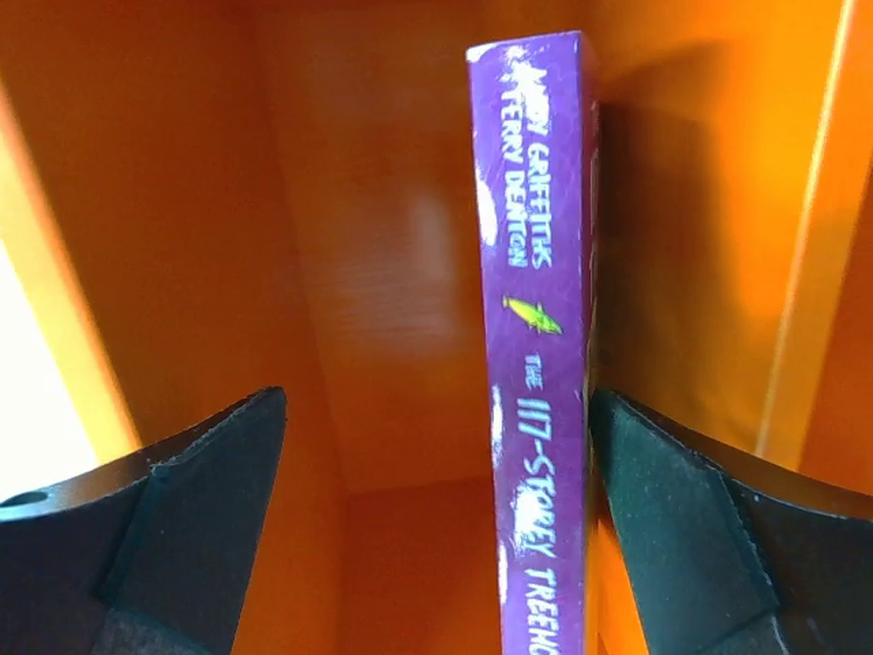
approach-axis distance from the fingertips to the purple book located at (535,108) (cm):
2.7
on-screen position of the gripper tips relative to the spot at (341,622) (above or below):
above
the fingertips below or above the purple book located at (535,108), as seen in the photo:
below
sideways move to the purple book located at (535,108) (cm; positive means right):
2.2
